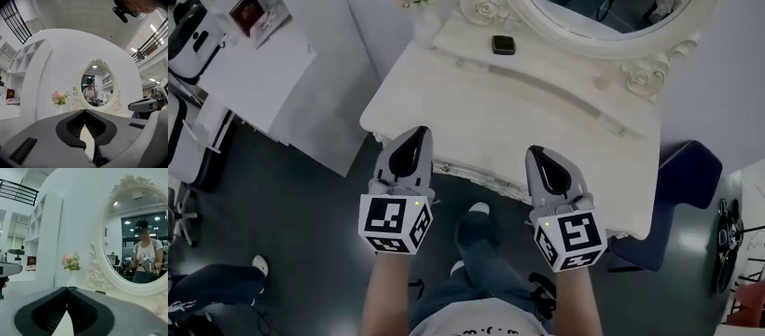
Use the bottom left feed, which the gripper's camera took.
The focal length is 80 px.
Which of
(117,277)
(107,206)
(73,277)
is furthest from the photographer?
(73,277)

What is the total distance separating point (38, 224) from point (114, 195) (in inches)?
38.73

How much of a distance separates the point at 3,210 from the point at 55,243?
2.61m

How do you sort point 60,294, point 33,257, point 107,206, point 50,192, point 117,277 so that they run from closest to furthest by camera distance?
1. point 60,294
2. point 117,277
3. point 107,206
4. point 50,192
5. point 33,257

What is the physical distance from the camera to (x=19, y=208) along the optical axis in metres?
2.01

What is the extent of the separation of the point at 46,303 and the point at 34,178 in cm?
503.0

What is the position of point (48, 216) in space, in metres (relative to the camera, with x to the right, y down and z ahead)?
(-0.427, -0.434, 0.866)

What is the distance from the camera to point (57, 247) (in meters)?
0.97

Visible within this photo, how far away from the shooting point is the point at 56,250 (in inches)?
38.31

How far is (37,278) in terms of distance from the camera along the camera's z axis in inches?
31.41

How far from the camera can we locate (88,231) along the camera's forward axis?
683mm

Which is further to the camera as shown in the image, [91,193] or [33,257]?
[33,257]

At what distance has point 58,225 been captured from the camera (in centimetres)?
98.5

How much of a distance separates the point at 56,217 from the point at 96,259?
77.5 cm

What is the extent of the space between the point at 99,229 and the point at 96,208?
0.726ft

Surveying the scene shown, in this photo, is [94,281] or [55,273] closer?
[94,281]

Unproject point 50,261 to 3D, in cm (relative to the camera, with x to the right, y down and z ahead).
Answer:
(-39.3, 11.9, 91.6)

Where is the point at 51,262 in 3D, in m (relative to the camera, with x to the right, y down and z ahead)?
(-0.384, 0.139, 0.927)

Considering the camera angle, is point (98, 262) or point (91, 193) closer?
point (98, 262)

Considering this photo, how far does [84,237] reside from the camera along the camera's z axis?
706 millimetres

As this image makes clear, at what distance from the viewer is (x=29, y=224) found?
4.275 ft

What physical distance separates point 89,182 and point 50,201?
1.761ft

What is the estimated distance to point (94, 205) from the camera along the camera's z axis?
654 millimetres
